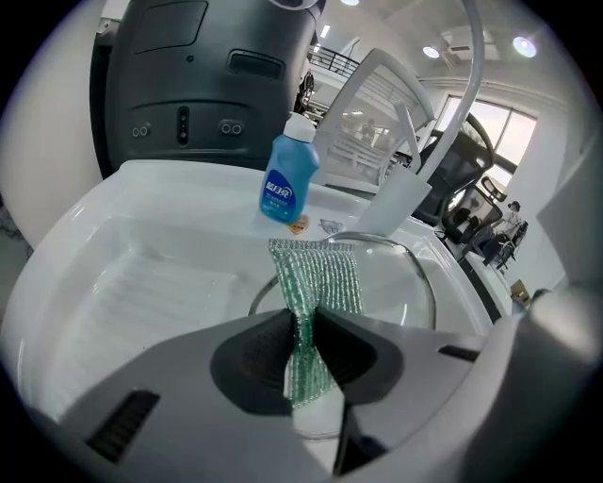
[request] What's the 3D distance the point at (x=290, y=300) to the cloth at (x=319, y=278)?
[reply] 2.8 cm.
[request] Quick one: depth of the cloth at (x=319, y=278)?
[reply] 11.0 cm.
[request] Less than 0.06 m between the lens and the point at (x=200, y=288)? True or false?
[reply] False.
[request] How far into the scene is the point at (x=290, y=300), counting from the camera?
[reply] 10.0 cm.
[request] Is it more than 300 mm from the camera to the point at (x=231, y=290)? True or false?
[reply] False.
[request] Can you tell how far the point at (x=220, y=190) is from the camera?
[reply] 17.5 cm.
